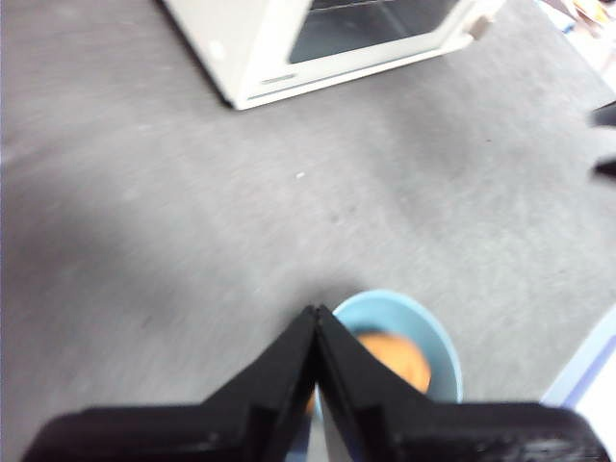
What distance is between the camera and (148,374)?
31.4cm

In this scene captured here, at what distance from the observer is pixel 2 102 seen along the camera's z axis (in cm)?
36.2

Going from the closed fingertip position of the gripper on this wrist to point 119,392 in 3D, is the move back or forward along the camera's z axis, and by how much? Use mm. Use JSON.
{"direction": "forward", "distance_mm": 180}

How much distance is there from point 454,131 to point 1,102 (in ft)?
1.572

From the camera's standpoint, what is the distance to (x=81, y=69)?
402mm

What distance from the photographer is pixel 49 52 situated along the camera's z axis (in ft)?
1.307

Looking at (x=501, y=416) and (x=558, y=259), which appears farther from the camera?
(x=558, y=259)

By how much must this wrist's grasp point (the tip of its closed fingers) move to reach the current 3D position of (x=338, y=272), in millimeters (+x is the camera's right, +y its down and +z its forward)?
(21, 9, 283)

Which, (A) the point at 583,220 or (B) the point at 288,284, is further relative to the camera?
(A) the point at 583,220

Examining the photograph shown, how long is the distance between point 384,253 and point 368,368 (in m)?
0.349

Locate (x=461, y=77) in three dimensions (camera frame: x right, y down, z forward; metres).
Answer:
(0.204, -0.215, 0.613)

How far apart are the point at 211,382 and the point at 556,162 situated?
21.15 inches

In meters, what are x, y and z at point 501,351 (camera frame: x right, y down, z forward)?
(0.184, 0.119, 0.434)

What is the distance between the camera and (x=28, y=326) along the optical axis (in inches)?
11.84

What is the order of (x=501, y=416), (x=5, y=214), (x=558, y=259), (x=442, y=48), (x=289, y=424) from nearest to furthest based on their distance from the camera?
(x=501, y=416) → (x=289, y=424) → (x=5, y=214) → (x=558, y=259) → (x=442, y=48)

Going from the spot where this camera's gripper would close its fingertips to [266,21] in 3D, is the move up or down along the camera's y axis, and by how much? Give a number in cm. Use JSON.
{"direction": "up", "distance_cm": 18.6}

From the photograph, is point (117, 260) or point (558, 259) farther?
point (558, 259)

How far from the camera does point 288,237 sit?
15.89 inches

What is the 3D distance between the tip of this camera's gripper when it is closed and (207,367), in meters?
0.234

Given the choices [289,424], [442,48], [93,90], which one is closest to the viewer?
[289,424]

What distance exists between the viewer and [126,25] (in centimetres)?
44.3

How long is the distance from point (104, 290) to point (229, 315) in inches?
3.73

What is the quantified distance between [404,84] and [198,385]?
434 mm

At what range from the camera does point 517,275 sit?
486mm

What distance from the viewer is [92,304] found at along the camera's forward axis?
1.054ft

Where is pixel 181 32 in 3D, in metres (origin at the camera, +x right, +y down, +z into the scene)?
(-0.142, -0.211, 0.466)

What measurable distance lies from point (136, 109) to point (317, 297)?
9.46 inches
